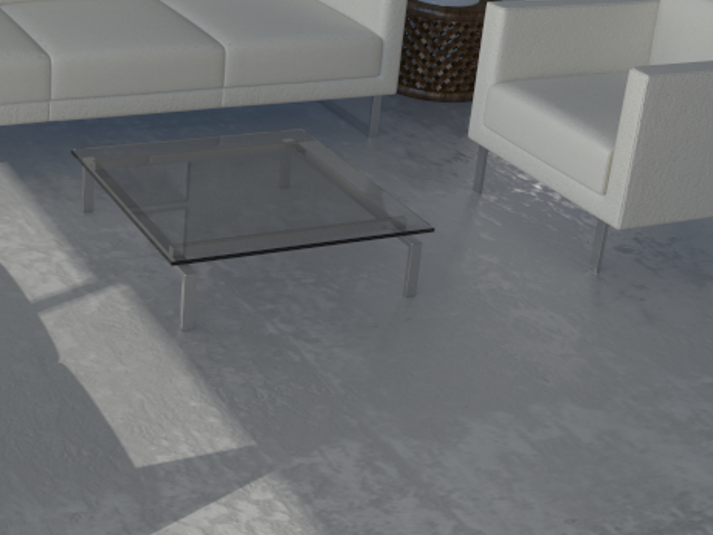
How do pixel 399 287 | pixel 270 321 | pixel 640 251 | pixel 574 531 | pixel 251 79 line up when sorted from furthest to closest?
pixel 251 79 > pixel 640 251 > pixel 399 287 > pixel 270 321 > pixel 574 531

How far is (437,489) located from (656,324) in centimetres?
104

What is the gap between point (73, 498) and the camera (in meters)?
2.66

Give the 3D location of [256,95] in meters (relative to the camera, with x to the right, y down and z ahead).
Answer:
(-0.32, -0.56, 4.41)

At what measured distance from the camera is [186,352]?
3.22m

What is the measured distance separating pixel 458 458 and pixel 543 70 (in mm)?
1697

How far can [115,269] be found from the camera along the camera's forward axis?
359 cm

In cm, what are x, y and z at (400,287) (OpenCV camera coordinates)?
(12, 5, 366)

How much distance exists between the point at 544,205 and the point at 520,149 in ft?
0.91

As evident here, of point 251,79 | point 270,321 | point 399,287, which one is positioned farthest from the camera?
point 251,79

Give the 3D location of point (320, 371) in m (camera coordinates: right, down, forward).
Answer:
(-0.09, 0.24, 3.21)

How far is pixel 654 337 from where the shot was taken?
3554 mm

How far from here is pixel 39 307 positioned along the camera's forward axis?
3.35 m

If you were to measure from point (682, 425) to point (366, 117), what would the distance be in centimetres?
208

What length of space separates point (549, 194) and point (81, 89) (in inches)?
59.1

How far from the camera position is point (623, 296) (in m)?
3.75

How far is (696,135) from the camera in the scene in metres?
3.75

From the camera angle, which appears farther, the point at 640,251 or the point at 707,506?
the point at 640,251

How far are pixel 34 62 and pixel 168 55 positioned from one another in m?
0.42

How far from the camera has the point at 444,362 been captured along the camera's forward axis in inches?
131

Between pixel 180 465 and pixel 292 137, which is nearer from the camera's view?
pixel 180 465

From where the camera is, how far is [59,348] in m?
3.18

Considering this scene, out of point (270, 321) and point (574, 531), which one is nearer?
point (574, 531)
